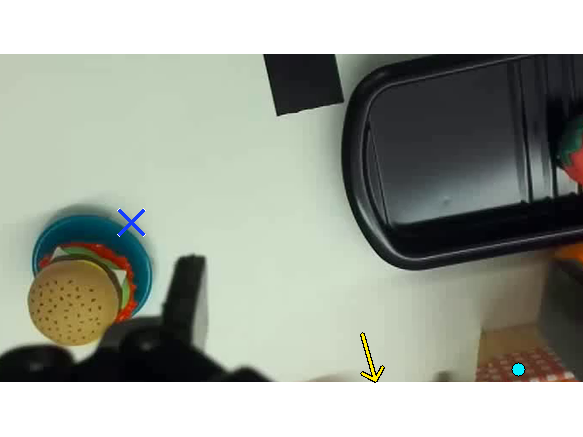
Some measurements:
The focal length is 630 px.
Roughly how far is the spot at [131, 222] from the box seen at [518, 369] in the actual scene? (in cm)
around 30.4 cm
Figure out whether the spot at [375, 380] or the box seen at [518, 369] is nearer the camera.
the box seen at [518, 369]
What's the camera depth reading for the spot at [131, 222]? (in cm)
around 49.4 cm
